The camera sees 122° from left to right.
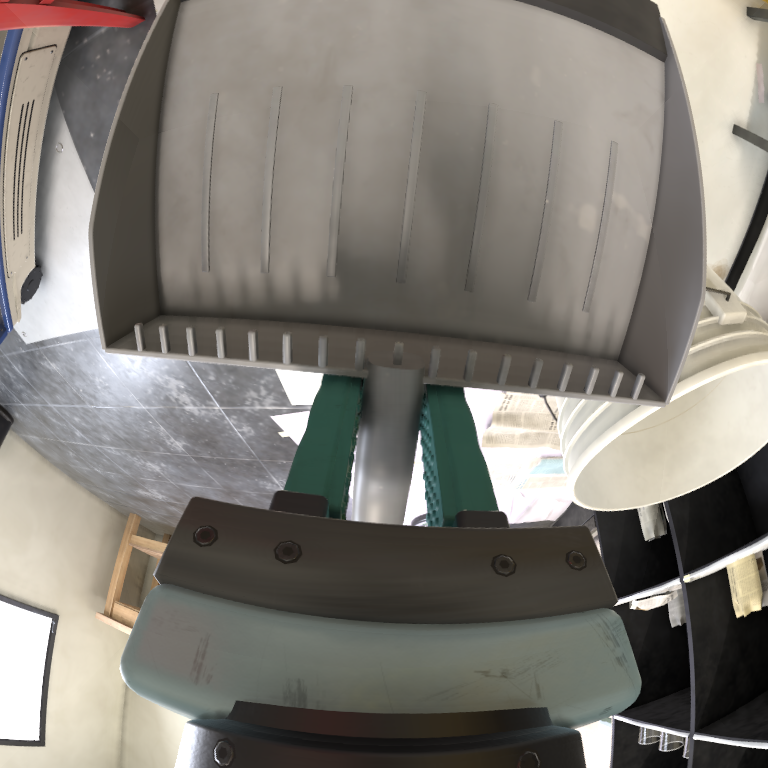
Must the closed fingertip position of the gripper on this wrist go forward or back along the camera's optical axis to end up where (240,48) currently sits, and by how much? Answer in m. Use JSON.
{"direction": "back", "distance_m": 0.067}

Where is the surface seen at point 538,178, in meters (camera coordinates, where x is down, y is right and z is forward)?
(-0.088, 0.066, 0.127)

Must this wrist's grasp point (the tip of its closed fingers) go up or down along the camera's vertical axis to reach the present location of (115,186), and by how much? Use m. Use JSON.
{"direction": "up", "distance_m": 0.066}

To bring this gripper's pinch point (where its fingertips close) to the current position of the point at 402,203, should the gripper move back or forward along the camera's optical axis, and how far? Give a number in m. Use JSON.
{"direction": "back", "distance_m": 0.032}

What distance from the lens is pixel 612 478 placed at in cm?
42.6

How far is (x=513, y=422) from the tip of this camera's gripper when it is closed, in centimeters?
77.3

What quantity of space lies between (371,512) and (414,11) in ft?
0.70

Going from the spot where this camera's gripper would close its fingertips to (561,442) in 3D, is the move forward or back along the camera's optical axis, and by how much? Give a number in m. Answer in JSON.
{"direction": "forward", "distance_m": 0.199}

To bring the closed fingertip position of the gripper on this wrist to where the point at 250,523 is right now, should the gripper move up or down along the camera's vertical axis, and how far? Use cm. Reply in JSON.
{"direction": "down", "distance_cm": 3.8}

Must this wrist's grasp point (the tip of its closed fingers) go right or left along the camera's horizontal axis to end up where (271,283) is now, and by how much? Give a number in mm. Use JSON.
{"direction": "left", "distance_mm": 54}

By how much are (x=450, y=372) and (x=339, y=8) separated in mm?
164

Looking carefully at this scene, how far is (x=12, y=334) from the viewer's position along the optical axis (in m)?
0.71

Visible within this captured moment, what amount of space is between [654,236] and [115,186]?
24.0cm

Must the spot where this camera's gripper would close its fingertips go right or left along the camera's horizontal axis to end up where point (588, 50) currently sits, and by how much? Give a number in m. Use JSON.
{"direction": "right", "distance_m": 0.089}

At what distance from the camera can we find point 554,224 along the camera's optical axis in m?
0.14

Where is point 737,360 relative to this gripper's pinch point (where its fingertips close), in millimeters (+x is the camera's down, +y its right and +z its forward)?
(-4, 267, 15)

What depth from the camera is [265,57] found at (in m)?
0.10

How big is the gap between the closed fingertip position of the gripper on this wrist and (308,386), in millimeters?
680

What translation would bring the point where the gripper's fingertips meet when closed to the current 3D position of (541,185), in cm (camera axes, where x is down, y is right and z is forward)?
(-7.1, 6.3, -3.9)

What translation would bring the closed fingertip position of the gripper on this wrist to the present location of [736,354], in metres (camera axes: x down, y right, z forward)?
(-0.010, 0.276, 0.022)
